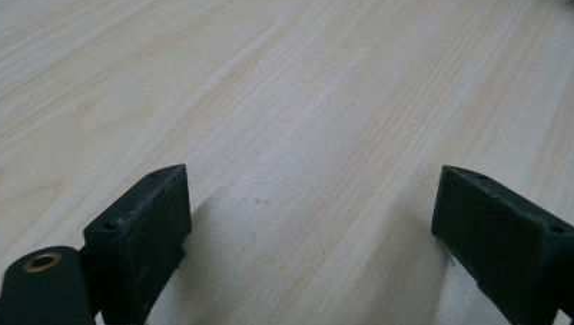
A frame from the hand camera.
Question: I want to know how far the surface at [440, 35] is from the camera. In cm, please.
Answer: I'd say 15.0 cm.

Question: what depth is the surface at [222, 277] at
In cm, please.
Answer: Its depth is about 9.6 cm.

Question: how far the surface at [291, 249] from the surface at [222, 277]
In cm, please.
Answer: Looks like 2.3 cm.

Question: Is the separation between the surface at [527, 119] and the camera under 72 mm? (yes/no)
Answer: no

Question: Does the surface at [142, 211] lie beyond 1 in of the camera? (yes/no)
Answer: yes

